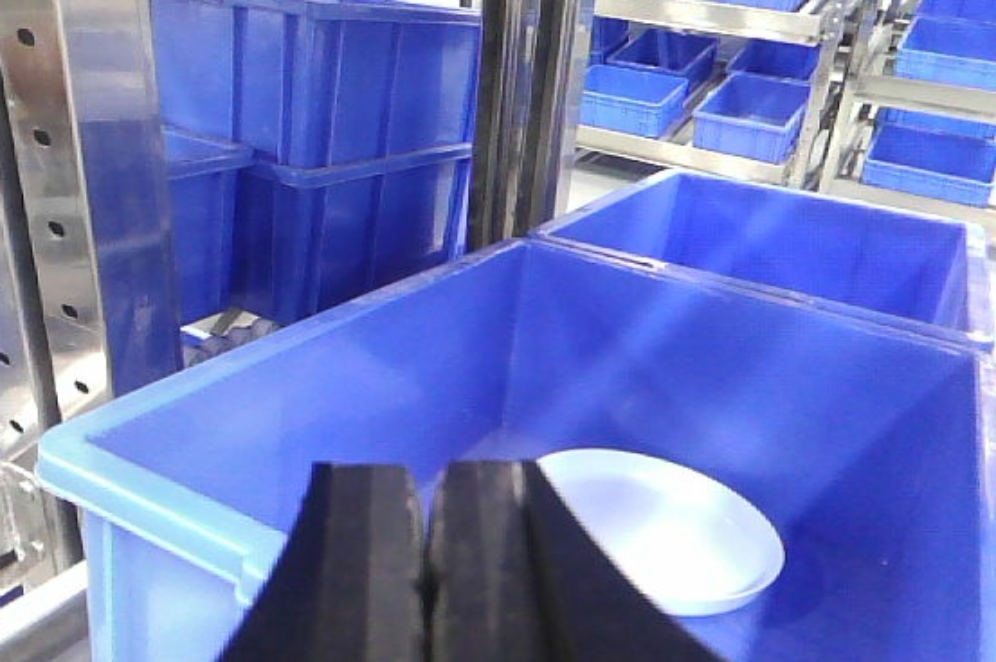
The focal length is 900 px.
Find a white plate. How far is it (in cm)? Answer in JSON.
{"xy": [676, 540], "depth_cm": 57.7}
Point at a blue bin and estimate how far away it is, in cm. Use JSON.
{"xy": [258, 526], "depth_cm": 31.7}
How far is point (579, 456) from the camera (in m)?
0.630
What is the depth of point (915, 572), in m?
0.522
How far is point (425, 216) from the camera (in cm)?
104.0
